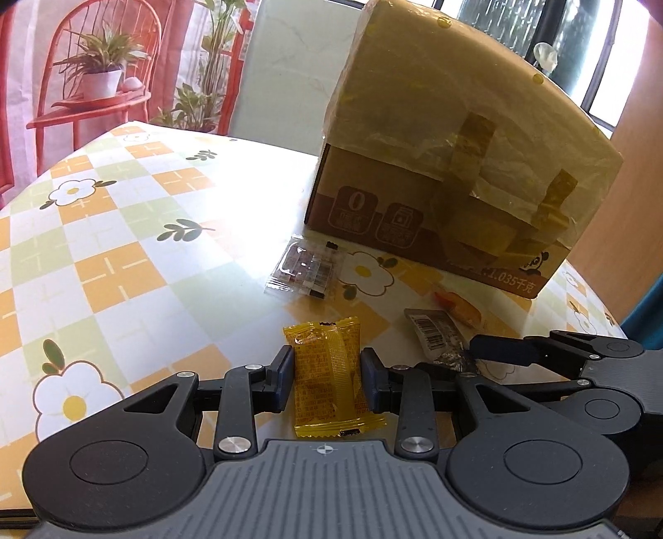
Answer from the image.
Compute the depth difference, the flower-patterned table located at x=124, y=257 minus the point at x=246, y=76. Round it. Roughly -40 in
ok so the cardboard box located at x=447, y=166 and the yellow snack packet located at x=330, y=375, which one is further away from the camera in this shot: The cardboard box
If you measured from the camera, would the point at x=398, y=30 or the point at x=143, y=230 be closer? The point at x=398, y=30
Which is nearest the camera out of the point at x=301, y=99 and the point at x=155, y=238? The point at x=155, y=238
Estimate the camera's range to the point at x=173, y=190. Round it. Roughly 10 in
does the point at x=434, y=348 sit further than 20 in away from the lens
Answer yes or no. No
